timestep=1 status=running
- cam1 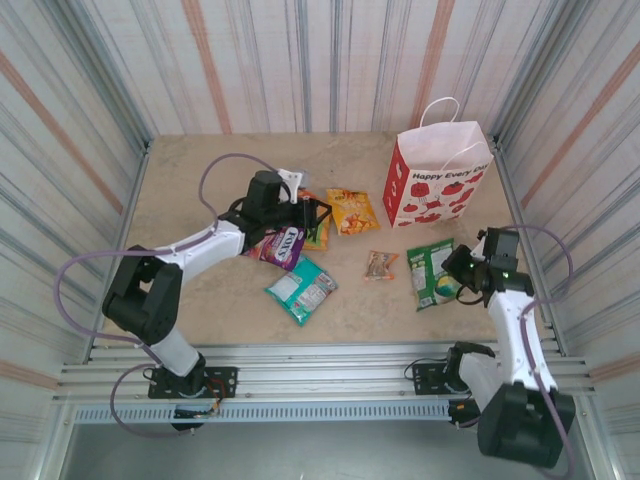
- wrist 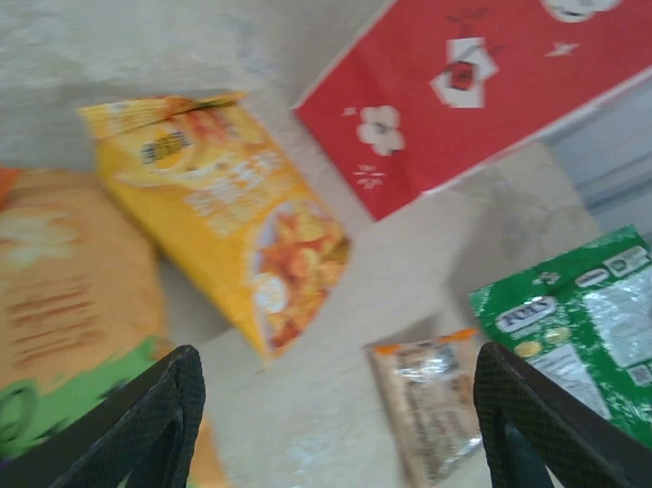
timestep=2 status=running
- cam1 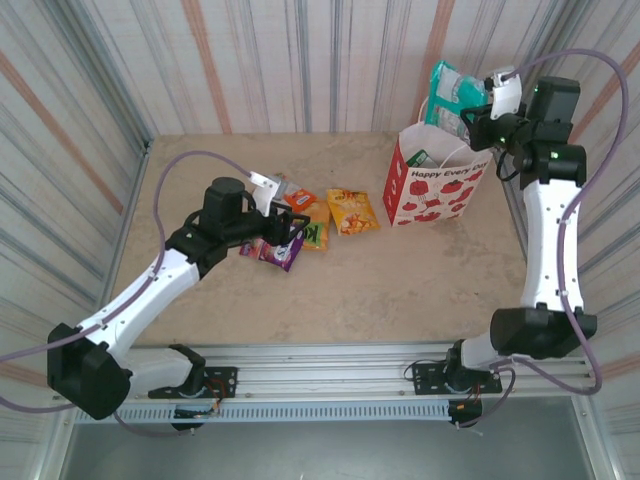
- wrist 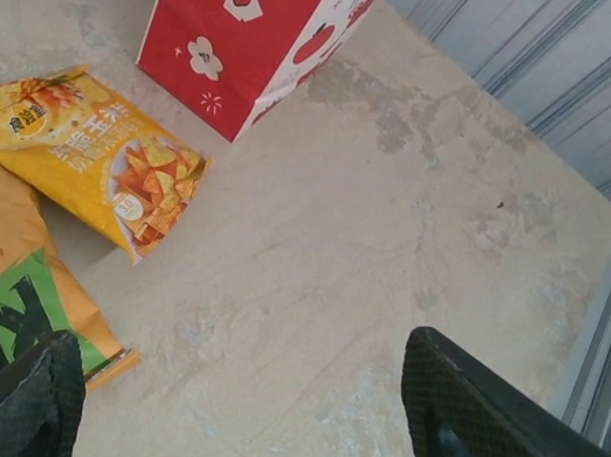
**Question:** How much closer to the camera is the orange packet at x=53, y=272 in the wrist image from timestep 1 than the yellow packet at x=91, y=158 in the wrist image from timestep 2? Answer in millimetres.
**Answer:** 169 mm

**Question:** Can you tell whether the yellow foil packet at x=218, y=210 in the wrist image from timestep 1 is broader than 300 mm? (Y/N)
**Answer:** N

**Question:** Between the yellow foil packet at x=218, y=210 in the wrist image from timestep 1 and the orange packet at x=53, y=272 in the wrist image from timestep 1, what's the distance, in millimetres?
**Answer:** 76 mm

